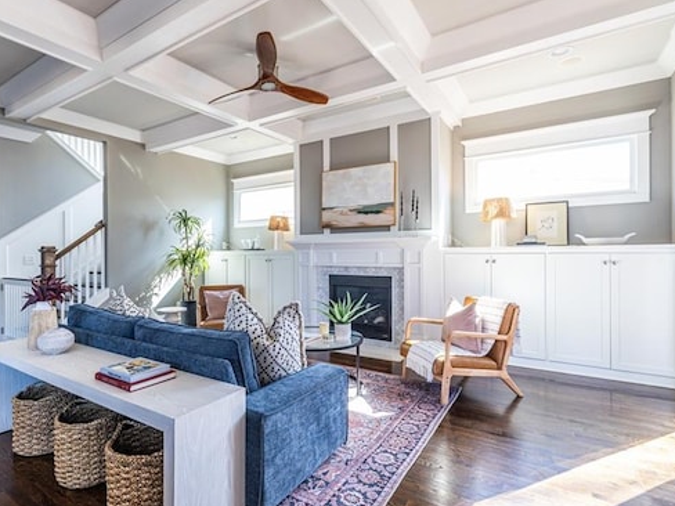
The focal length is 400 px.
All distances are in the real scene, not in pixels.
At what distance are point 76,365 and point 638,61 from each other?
520 cm

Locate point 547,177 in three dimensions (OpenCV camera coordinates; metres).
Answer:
(2.25, -0.82, 4.60)

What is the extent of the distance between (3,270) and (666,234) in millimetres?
7374

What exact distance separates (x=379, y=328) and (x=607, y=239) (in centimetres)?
251

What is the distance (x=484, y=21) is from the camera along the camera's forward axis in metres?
3.27

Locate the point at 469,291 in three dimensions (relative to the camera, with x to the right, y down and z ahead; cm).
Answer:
(140, 41, 446)

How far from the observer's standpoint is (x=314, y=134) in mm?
5378

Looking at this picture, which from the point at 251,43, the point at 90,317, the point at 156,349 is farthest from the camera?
the point at 251,43

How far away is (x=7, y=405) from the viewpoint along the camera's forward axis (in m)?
2.45

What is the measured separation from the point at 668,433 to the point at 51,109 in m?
6.26

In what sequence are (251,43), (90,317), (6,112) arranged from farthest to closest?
(6,112), (251,43), (90,317)

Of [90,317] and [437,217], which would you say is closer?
[90,317]

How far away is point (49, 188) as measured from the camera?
5203mm

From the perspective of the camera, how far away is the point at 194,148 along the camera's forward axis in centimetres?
633

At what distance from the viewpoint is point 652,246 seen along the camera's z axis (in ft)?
12.2

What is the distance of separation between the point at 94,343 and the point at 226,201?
489 centimetres

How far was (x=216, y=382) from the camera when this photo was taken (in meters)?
1.81

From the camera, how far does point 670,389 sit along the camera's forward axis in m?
3.69

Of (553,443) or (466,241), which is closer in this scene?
(553,443)

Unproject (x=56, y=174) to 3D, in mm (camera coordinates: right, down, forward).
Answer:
(-4013, -1112, 5280)

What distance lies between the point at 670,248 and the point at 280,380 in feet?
11.6

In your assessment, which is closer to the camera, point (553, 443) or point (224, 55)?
point (553, 443)

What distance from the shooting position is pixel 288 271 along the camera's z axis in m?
5.68
